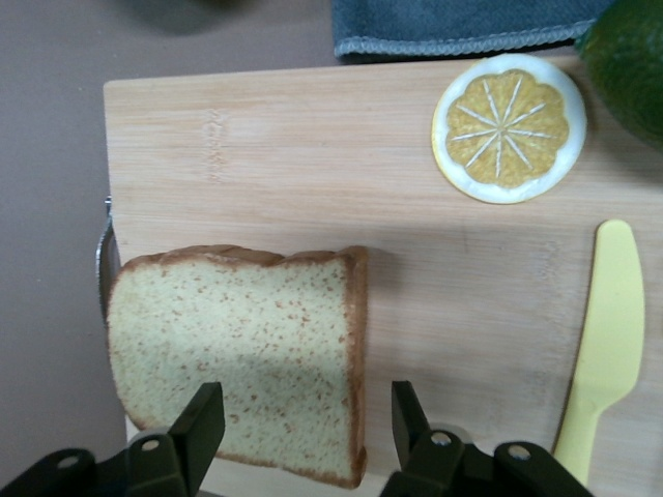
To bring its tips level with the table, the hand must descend 5 cm.
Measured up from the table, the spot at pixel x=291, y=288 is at 3 cm.
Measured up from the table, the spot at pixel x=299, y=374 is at 3 cm.
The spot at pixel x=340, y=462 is 3 cm above the table.
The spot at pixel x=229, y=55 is 0 cm above the table.
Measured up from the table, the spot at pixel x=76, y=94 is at 0 cm.
